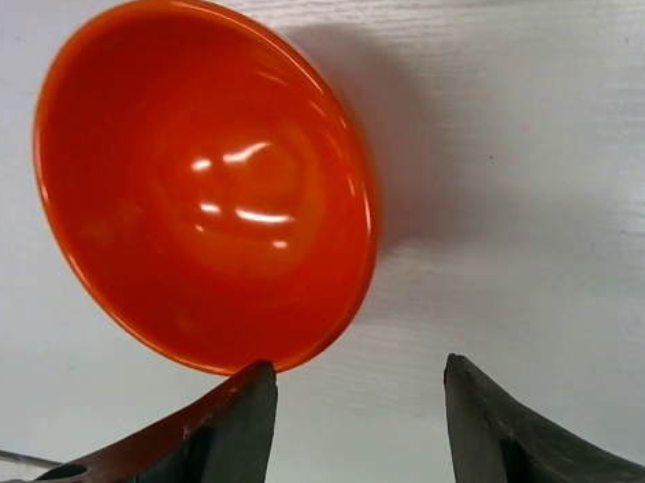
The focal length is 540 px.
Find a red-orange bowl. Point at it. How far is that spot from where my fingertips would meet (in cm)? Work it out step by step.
Where the fingertips would meet: at (360, 370), depth ~ 14.9 cm
Red-orange bowl: at (207, 174), depth ~ 19.2 cm
Ahead = object depth - fingertip depth = 19.2 - 14.9 = 4.3 cm
Right of the fingertips ~ -5.6 cm
Down from the fingertips ~ -6.4 cm
Total distance = sqrt(ahead**2 + right**2 + down**2) = sqrt(4.3**2 + (-5.6)**2 + (-6.4)**2) = 9.5 cm
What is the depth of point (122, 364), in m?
0.28
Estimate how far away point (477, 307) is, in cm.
20.8
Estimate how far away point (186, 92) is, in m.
0.17
